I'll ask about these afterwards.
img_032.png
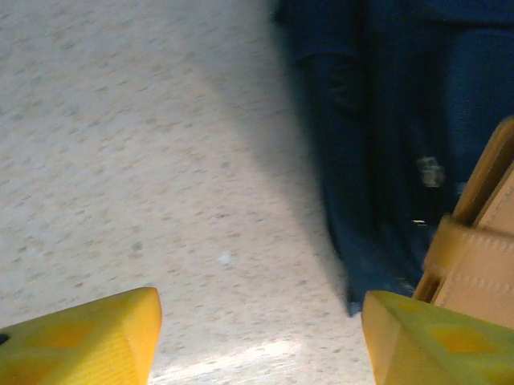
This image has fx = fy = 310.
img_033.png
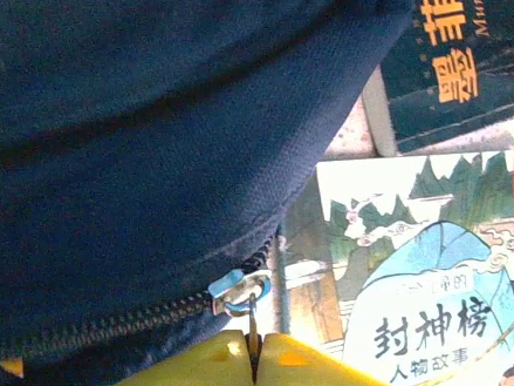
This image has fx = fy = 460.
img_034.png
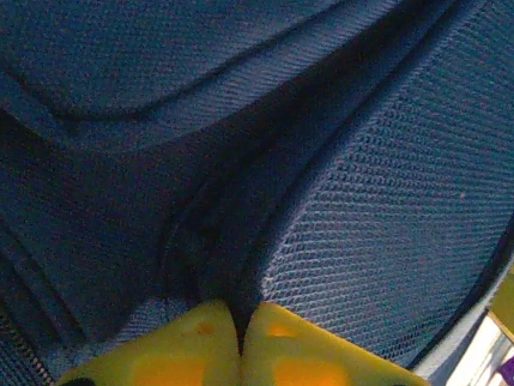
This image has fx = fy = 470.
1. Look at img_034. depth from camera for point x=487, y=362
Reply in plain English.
0.583m, roughly.
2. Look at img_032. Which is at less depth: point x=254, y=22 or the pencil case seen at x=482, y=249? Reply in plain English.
The pencil case seen at x=482, y=249 is nearer the lens.
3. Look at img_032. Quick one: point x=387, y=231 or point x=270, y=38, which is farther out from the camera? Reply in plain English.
It would be point x=270, y=38.
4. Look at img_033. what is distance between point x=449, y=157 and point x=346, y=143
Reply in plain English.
roughly 0.061m
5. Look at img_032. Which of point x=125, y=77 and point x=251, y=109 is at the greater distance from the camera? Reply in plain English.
Point x=251, y=109 is the farther one.
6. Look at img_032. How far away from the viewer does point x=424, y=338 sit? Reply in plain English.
I'd say 0.064m.
